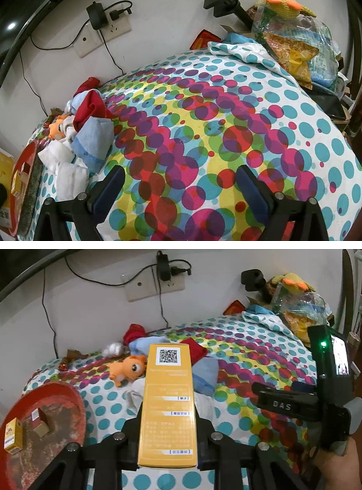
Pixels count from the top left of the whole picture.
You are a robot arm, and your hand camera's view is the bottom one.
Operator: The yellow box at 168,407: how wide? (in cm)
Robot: Looks like 2.9 cm.
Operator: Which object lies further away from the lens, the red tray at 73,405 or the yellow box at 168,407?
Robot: The red tray, it's more distant.
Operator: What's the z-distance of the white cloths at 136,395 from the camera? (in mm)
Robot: Somewhere near 225 mm.
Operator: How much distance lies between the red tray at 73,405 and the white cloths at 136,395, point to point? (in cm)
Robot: My estimate is 17.7 cm.
